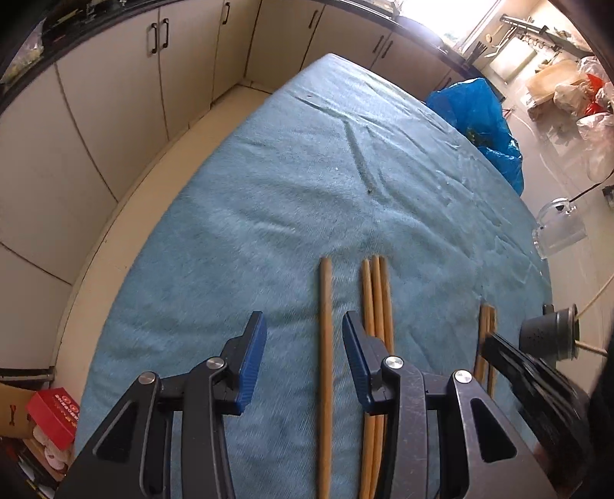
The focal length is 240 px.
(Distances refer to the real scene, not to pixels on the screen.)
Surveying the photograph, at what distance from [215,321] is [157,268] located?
0.049m

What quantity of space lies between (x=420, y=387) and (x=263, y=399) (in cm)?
9.6

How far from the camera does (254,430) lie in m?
0.111

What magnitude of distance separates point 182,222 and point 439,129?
0.425 m

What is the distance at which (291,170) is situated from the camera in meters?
0.184

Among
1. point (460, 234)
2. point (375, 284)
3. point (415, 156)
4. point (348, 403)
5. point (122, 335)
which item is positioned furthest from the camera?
point (415, 156)

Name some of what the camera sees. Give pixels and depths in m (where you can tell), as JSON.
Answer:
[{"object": "red box", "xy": [54, 411]}, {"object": "single chopstick", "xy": [325, 326], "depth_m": 0.146}, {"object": "blue cloth", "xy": [307, 184], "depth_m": 0.183}]

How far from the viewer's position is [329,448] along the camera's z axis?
0.383 feet

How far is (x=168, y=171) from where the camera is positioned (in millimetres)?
912

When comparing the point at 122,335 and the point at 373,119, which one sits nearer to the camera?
the point at 122,335

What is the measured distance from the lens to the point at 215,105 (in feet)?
3.723

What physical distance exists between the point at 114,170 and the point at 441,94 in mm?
1101

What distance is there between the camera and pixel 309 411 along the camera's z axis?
0.125 m

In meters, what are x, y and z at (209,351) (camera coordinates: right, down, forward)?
(-0.055, 0.054, 0.121)

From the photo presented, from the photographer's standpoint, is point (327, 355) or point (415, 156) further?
point (415, 156)

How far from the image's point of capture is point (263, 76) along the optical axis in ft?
3.853

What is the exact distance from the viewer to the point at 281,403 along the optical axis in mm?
122

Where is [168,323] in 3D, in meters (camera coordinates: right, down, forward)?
(-0.080, 0.039, 0.118)
